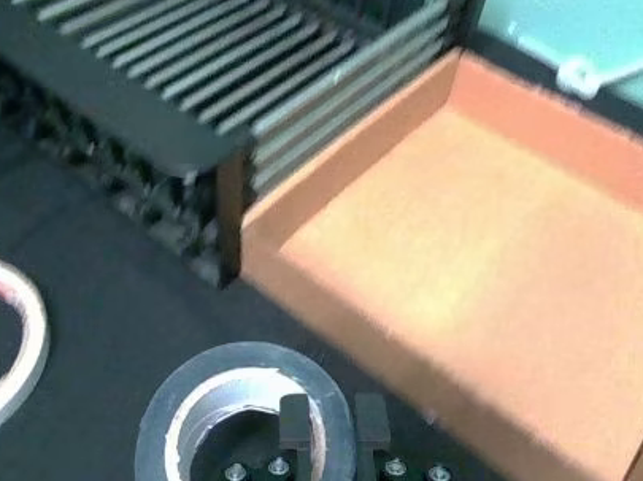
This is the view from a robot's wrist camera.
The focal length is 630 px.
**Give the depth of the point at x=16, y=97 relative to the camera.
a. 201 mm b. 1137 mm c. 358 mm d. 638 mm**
c

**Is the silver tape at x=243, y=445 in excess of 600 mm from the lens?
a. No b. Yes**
a

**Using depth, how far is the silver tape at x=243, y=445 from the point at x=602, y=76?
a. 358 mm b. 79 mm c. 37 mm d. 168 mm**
a

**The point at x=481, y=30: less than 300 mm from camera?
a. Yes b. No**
b

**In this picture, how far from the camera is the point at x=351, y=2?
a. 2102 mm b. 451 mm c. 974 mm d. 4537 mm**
b

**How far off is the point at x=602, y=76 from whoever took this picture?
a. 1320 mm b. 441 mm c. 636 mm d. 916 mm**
b

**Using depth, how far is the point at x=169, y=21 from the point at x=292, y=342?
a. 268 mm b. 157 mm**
a

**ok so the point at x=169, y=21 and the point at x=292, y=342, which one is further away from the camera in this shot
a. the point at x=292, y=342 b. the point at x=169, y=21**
b

